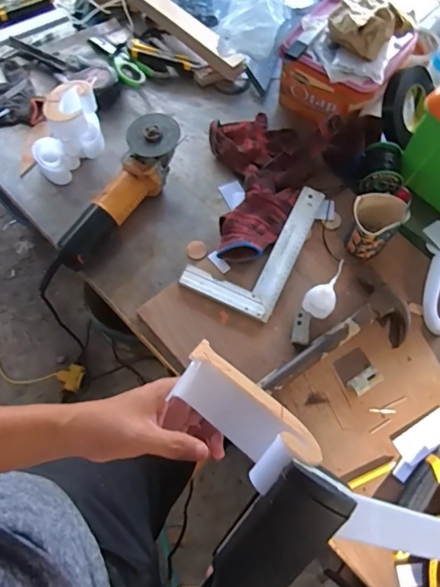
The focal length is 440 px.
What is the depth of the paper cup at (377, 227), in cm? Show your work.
Endpoints: (367, 193), (367, 260)
Real span: about 10.4 cm
Span in the image = 260 - 193 = 67 px
Distance = focal length * real span / span in the image = 440 * 10.4 / 67 = 68.3 cm
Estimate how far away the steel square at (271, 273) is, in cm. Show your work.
Endpoints: (308, 187), (248, 317)
Real span: about 23.3 cm
Span in the image = sqrt((308 - 248)^2 + (317 - 187)^2) = 143 px
Distance = focal length * real span / span in the image = 440 * 23.3 / 143 = 71.7 cm
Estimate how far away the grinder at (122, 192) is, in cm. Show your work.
Endpoints: (169, 116), (76, 269)
Real span: about 29.2 cm
Span in the image = sqrt((169 - 76)^2 + (269 - 116)^2) = 179 px
Distance = focal length * real span / span in the image = 440 * 29.2 / 179 = 71.8 cm
